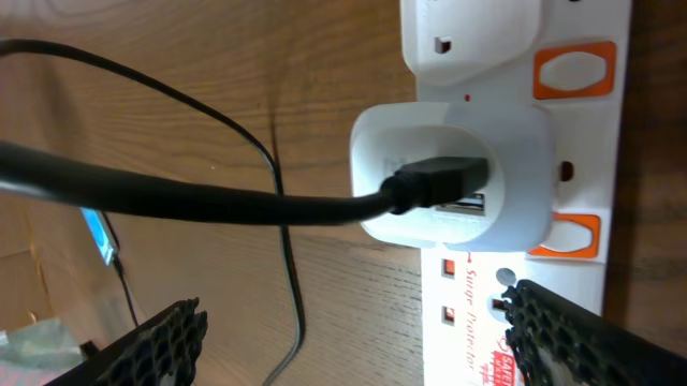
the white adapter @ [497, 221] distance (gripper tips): 5.2 centimetres
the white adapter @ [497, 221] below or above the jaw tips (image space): above
